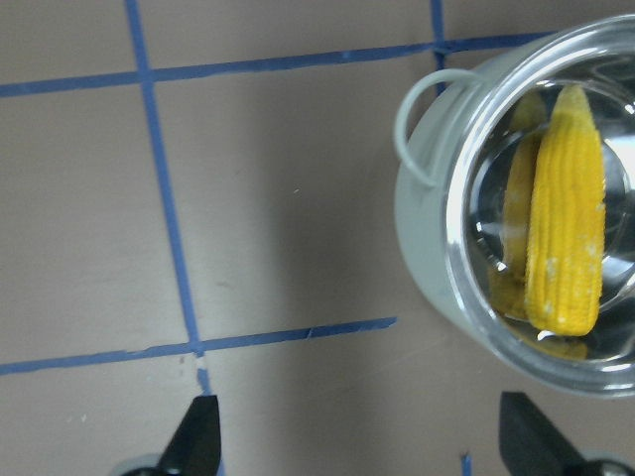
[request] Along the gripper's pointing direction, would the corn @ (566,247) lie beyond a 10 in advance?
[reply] No.
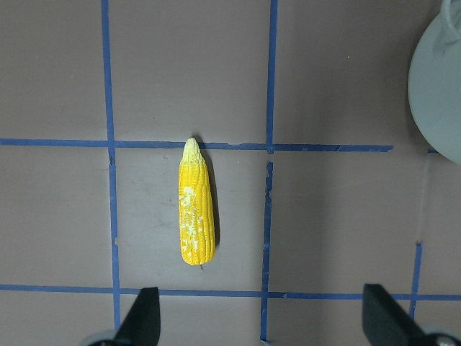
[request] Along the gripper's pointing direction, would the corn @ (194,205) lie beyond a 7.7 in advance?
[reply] Yes.
